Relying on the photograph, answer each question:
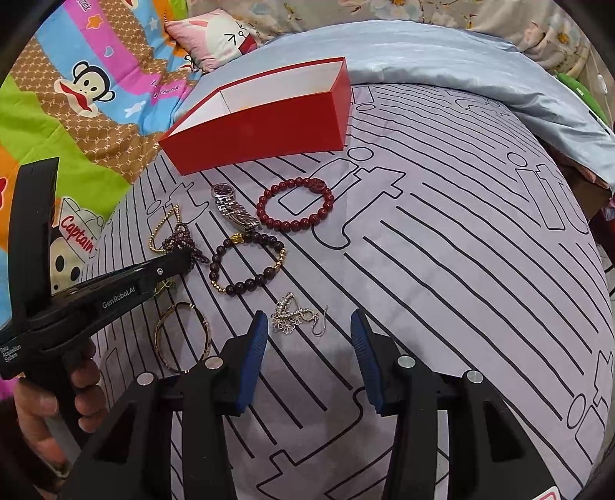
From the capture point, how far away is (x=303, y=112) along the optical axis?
190 mm

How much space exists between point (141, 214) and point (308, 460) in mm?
339

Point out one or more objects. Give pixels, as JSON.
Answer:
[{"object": "cartoon blanket", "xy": [77, 127]}]

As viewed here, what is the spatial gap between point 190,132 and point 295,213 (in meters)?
0.17

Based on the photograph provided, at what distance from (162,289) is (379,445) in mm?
211

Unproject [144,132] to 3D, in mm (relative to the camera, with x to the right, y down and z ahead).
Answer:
(-404, -311, 420)

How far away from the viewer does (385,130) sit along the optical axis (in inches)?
8.89

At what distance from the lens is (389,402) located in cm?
6.2

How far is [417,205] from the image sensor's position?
6.54 inches

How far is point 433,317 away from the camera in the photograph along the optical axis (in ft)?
0.41

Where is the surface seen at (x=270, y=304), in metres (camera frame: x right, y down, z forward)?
(-0.026, 0.031, 0.157)

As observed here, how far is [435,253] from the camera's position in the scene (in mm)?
143

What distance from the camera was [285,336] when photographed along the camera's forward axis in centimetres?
14.3

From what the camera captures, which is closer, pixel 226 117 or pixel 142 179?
pixel 226 117

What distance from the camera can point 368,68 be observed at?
0.29m

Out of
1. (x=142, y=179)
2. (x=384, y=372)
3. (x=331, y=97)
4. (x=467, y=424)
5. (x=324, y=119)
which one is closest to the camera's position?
(x=467, y=424)

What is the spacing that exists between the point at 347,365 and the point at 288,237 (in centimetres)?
10.3

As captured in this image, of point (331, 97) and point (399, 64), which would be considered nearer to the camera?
point (331, 97)
